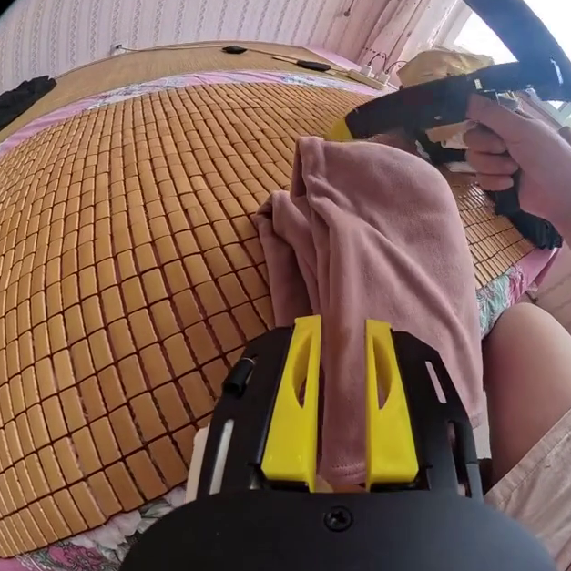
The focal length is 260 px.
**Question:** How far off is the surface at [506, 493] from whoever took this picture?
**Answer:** The depth is 15.3 cm.

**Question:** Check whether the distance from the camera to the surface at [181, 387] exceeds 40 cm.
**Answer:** No.

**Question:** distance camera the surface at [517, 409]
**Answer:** It's roughly 23.0 cm from the lens.

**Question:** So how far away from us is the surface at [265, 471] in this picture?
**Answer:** 5.8 cm or so.

